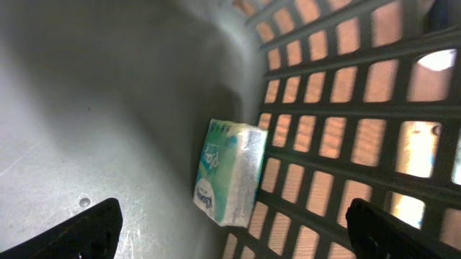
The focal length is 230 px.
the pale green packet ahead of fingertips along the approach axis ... 72 millimeters
